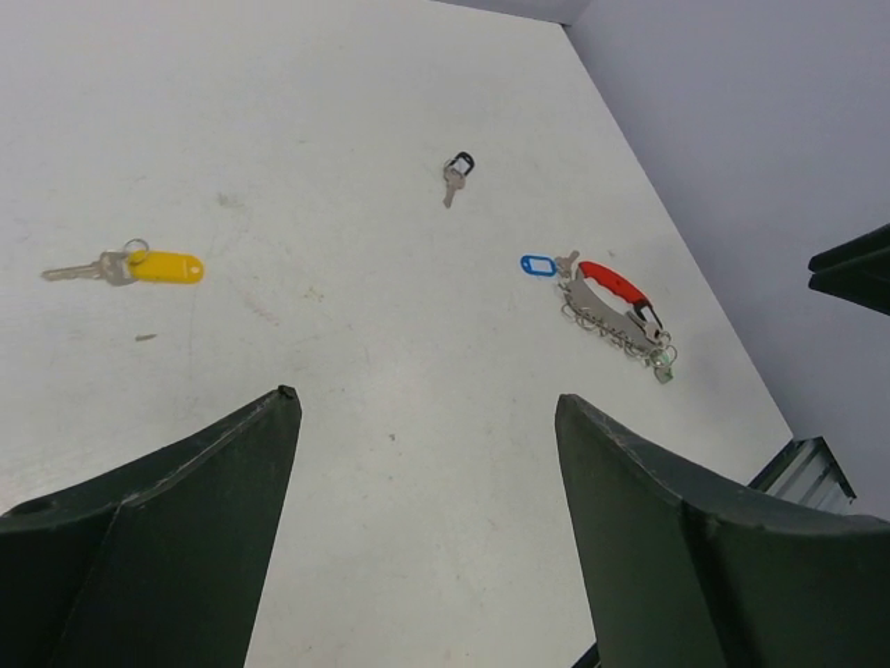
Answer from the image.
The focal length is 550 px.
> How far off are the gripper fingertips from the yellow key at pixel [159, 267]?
Around 30.2 cm, I'd say.
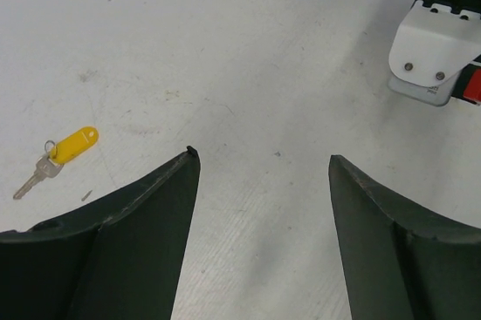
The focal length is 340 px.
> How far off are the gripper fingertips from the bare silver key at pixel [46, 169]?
Around 28.3 cm, I'd say.
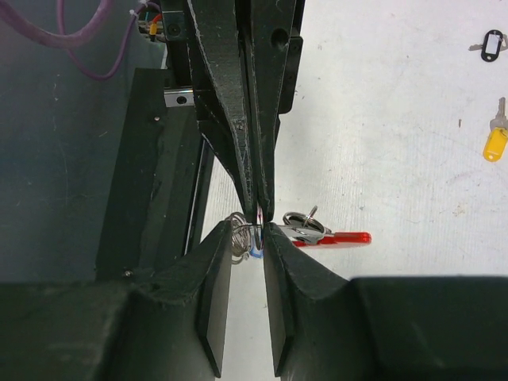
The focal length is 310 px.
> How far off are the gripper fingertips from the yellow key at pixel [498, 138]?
Around 44.7 cm, I'd say.
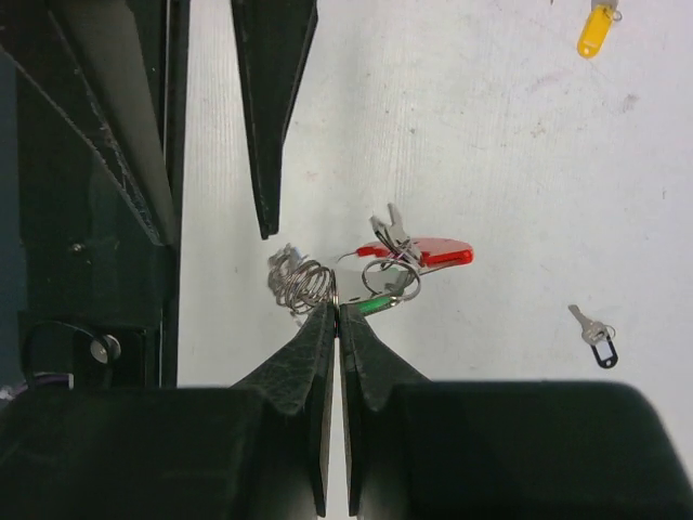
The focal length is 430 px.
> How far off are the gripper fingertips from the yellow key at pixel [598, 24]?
Around 44.0 cm, I'd say.
